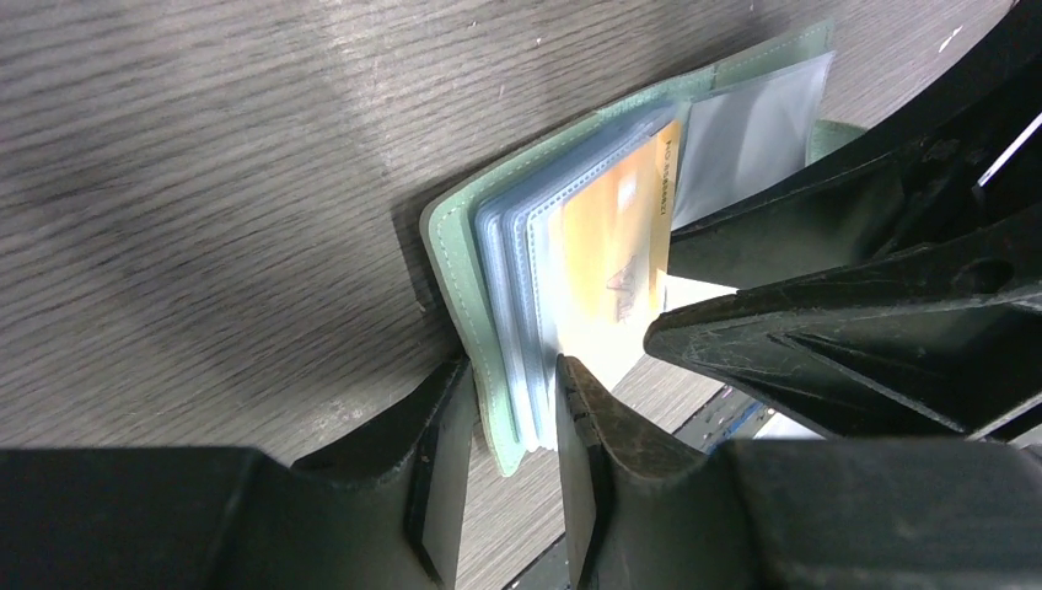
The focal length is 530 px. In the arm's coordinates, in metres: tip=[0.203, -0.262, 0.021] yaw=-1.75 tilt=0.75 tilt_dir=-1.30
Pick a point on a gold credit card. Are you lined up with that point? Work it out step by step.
Gold credit card: pixel (610, 226)
Spot straight below the gripper: (509, 361)
Gap right in the image: about 0.029 m
Gap up in the image: about 0.034 m
Image right, in the arm's axes = (cos(yaw), sin(yaw)) = (cos(-1.75), sin(-1.75)) = (-0.178, -0.984)
Image up, in the arm's axes = (-sin(yaw), cos(yaw)) = (0.984, -0.178)
Move = gap right * image right + gap up * image up = 0.029 * (-0.178, -0.984) + 0.034 * (0.984, -0.178) = (0.028, -0.035) m
Goal = tip + move = (0.203, -0.262) + (0.028, -0.035) = (0.231, -0.297) m
Distance to move = sqrt(0.028^2 + (-0.035)^2) = 0.045 m
Lined up (within 0.02 m)? 0.045 >= 0.02, so no
